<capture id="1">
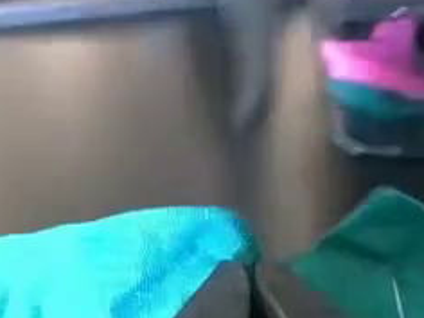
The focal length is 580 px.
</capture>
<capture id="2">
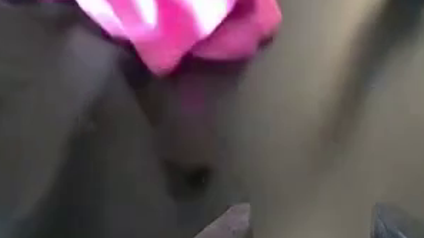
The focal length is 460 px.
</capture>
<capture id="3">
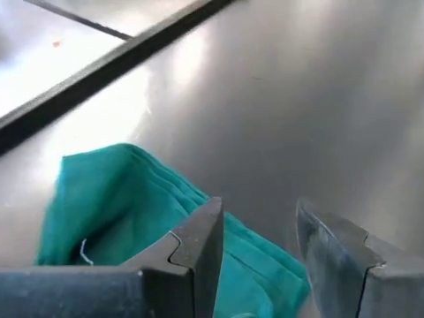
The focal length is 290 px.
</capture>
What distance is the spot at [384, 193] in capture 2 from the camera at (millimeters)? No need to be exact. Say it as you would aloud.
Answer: three hundred ten millimetres
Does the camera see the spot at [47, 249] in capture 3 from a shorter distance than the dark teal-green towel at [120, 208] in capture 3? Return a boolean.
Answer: true
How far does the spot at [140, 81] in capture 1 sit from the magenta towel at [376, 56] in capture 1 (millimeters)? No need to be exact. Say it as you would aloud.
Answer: two hundred thirteen millimetres
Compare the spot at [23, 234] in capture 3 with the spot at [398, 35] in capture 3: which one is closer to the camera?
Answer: the spot at [23, 234] in capture 3
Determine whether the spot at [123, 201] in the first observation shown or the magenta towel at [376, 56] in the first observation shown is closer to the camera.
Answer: the magenta towel at [376, 56] in the first observation shown
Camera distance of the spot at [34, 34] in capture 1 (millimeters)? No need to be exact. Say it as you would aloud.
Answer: five hundred sixty millimetres
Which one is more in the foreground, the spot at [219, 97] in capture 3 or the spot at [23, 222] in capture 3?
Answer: the spot at [23, 222] in capture 3
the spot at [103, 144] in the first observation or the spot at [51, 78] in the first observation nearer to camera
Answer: the spot at [103, 144] in the first observation
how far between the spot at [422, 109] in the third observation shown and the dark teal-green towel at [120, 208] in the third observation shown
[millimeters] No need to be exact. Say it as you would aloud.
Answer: three hundred ten millimetres
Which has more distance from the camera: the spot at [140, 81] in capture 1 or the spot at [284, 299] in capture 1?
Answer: the spot at [140, 81] in capture 1
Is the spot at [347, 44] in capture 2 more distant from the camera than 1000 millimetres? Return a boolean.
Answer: false
